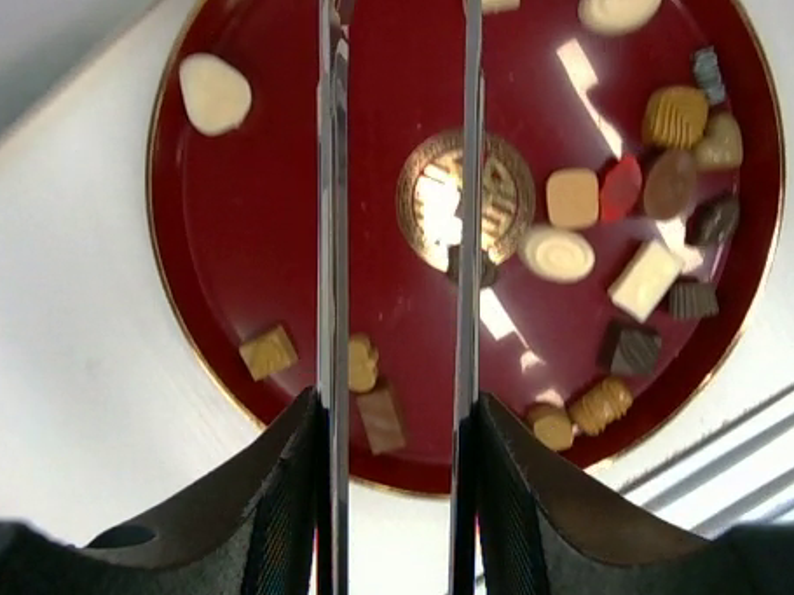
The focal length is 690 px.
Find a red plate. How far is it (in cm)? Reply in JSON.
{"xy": [232, 196], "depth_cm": 33.9}
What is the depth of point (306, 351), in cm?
35.7
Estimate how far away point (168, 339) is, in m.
0.356
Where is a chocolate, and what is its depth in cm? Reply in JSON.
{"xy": [672, 177], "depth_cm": 32.8}
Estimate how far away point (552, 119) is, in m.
0.337
